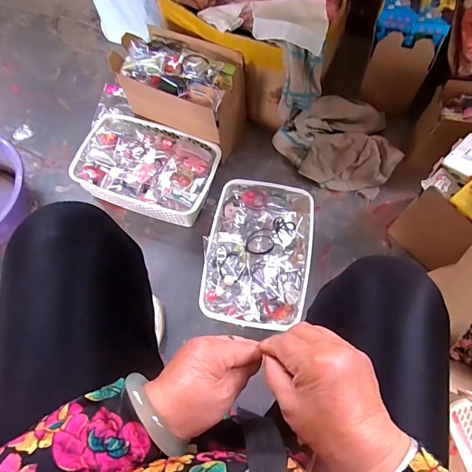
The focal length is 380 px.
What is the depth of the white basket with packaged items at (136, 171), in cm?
84.9
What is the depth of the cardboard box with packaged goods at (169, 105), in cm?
84.8
